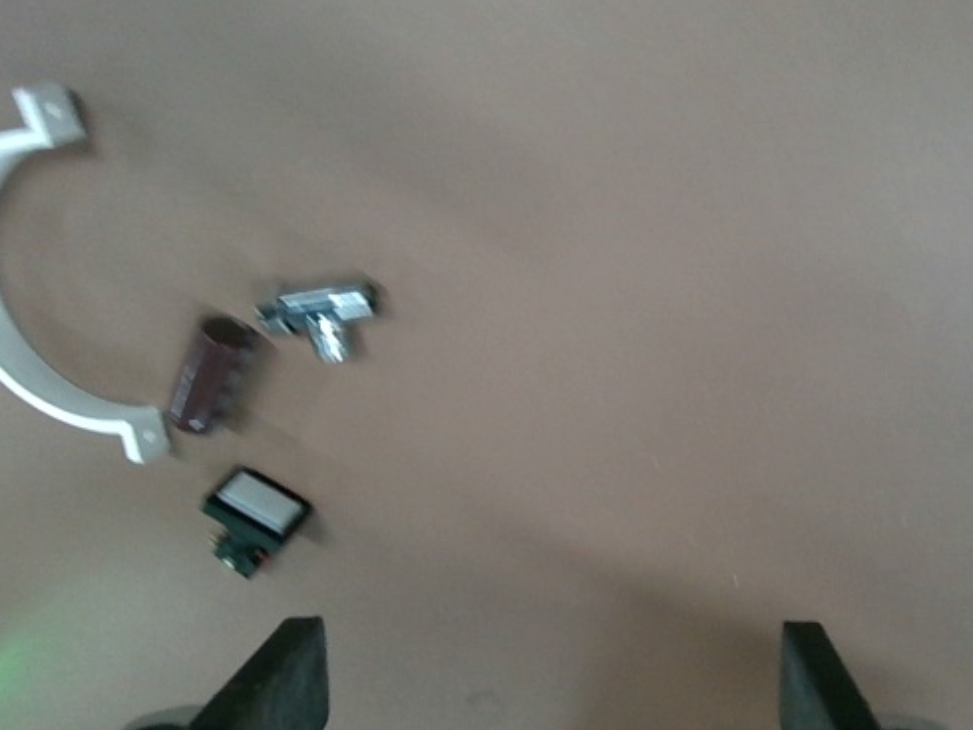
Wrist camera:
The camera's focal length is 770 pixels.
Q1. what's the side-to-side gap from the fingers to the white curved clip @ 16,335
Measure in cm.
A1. left: 32.1 centimeters

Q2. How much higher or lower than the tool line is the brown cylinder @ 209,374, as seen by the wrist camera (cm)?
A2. up: 4.0 centimeters

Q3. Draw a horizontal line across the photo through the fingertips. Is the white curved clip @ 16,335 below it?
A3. no

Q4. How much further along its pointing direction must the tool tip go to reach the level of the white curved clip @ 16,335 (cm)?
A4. approximately 27.4 centimeters

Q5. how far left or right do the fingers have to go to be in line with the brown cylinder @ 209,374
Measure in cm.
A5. left: 19.6 centimeters

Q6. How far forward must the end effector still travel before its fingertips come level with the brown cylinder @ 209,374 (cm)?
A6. approximately 24.4 centimeters

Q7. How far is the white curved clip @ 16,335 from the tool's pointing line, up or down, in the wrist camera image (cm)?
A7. up: 6.0 centimeters

